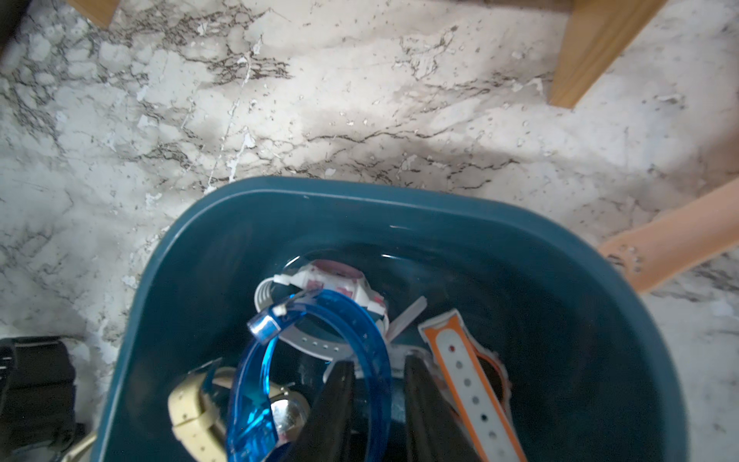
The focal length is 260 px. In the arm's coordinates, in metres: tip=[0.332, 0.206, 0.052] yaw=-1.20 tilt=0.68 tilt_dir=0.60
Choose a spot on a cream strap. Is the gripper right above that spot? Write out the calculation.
Cream strap: at (660, 249)
Spot straight below the gripper: (372, 376)
Gap right in the picture ≈ 0.115 m
Gap up in the picture ≈ 0.045 m
Picture right, in the arm's axes = (cos(yaw), sin(yaw)) = (cos(-1.20), sin(-1.20)) = (0.362, -0.932)
Picture up, in the arm's axes = (-sin(yaw), cos(yaw)) = (0.932, 0.362)
Move = gap right × picture right + gap up × picture up = 0.115 × (0.362, -0.932) + 0.045 × (0.932, 0.362) = (0.084, -0.091) m
Goal = tip + move = (0.332, 0.206) + (0.084, -0.091) = (0.416, 0.115) m
Distance to move = √(0.084² + (-0.091)²) = 0.124 m
Lined up (within 0.02 m)? 0.124 ≥ 0.02, so no
